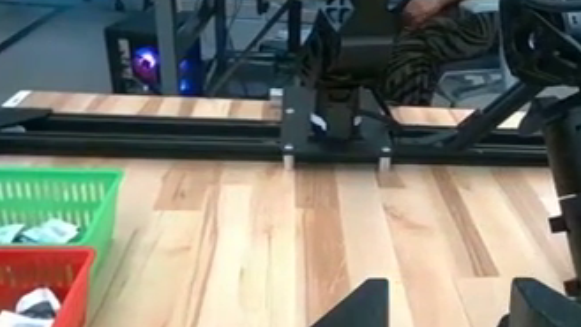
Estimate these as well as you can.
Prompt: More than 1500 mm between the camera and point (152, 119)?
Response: No.

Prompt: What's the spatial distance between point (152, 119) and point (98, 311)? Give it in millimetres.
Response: ~324 mm.

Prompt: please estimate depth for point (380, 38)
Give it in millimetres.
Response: ~583 mm.

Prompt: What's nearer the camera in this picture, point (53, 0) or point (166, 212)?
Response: Point (166, 212).

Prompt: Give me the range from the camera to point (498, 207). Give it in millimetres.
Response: ~571 mm.

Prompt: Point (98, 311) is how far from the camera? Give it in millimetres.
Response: ~437 mm.

